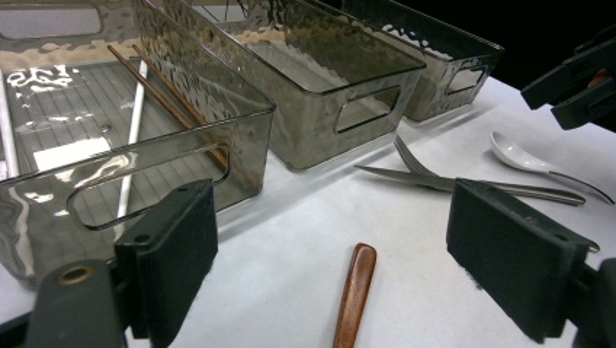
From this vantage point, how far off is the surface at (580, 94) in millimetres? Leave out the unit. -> 241
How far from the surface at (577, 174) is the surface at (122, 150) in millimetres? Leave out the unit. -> 435
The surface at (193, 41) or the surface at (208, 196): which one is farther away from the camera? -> surface at (193, 41)
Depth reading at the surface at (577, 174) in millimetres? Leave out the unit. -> 347
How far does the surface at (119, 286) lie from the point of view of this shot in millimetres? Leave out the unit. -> 62
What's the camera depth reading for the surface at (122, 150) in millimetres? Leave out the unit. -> 145
